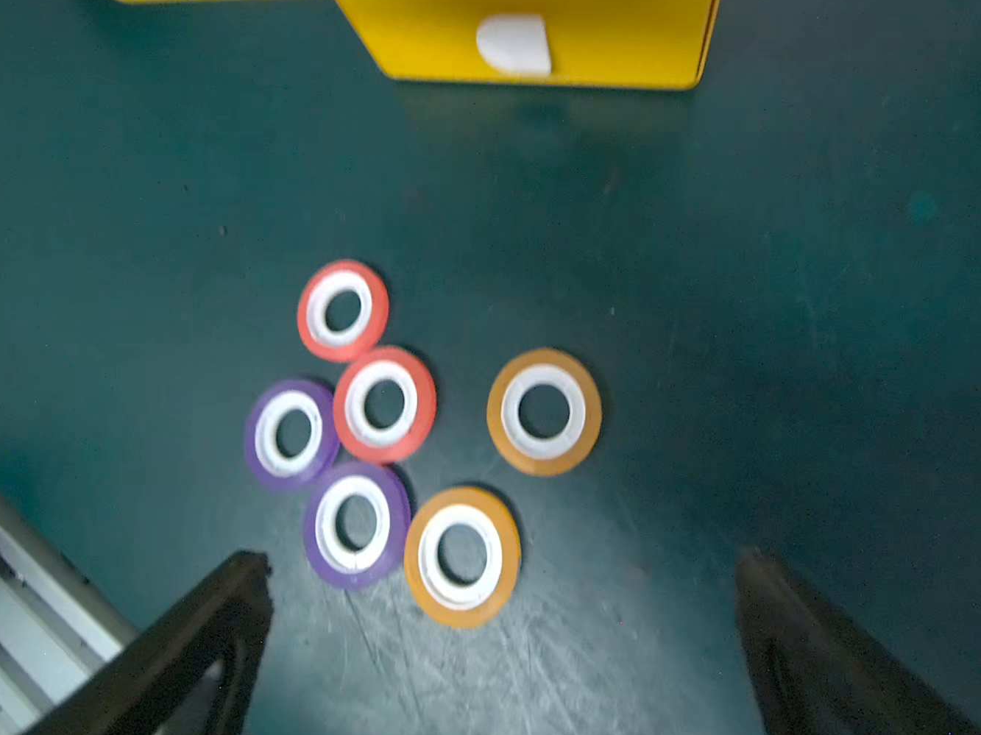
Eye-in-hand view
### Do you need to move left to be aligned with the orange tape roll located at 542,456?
no

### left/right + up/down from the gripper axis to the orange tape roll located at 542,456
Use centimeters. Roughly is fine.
right by 2 centimetres, then down by 8 centimetres

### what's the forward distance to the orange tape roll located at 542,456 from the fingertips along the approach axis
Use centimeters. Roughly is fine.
12 centimetres

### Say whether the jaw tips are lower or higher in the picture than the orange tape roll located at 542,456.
lower

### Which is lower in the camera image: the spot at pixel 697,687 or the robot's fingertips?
the spot at pixel 697,687

